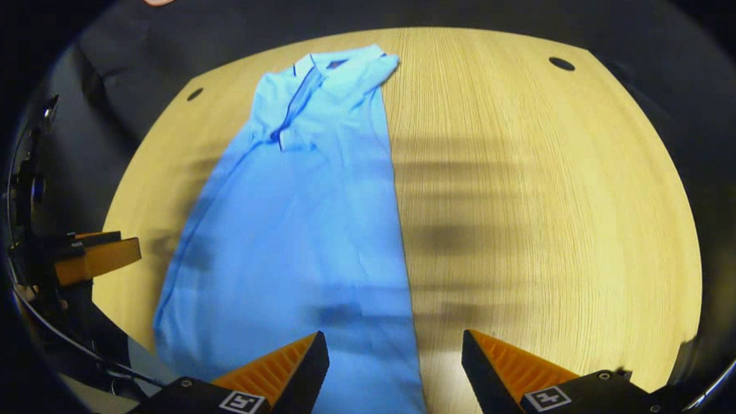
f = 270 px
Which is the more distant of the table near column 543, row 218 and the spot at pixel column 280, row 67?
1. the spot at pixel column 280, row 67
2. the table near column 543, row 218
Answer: 1
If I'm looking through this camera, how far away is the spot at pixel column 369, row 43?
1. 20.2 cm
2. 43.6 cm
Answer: 2
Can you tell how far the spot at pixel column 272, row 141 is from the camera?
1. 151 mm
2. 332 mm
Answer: 2
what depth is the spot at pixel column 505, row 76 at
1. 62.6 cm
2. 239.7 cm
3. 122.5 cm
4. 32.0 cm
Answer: 4
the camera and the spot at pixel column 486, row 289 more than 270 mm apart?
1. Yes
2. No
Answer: 2
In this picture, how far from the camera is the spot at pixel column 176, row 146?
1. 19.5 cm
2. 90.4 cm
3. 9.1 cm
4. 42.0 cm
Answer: 4
